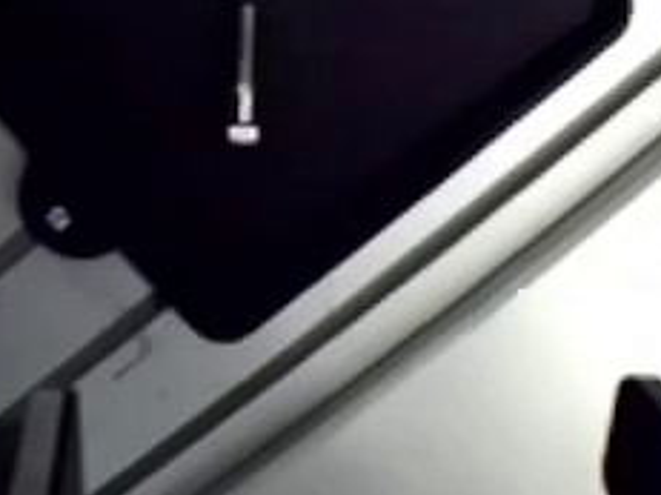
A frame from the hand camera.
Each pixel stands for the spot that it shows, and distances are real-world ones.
Q1. What distance separates pixel x=430, y=35 from pixel x=402, y=430? Tell me briefly.
A1. Looks like 15.1 cm.

Q2. How far is pixel x=330, y=278 from me, looking through this camera? Tell me briefly.
A2. 41.2 cm, roughly.

Q3. How far is pixel x=330, y=278 from pixel x=479, y=221? Tell me briefly.
A3. Best guess: 6.1 cm.

Q4. Let me know whether pixel x=479, y=221 is farther from the camera than 26 cm.
A4. yes

Q5. How far away from the viewer does pixel x=402, y=430 sit? Tell me briefly.
A5. I'd estimate 42.5 cm.

